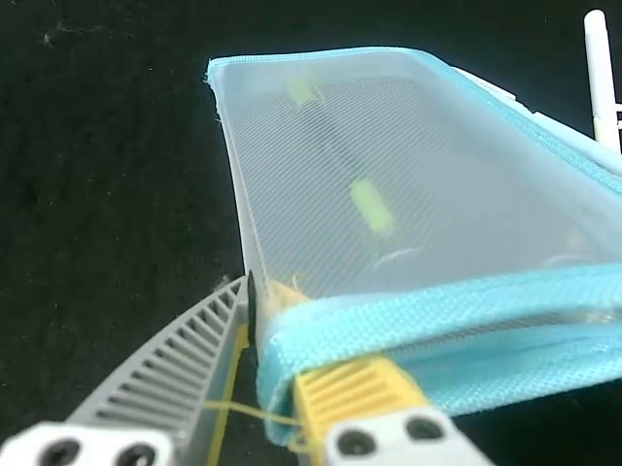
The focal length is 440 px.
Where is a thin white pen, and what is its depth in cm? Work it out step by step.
Location: (603, 79)
Endpoints: (589, 83), (613, 80)
Apparent span = √((613 − 589)² + (83 − 80)²) = 24 px
Physical span ≈ 1.4 cm
Depth = focal length × physical span / apparent span = 440 × 1.4 / 24 = 25.7 cm
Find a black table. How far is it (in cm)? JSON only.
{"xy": [108, 194], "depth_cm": 25.2}
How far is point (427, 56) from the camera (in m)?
0.269
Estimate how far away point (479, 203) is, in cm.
20.6
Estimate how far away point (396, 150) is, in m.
0.235
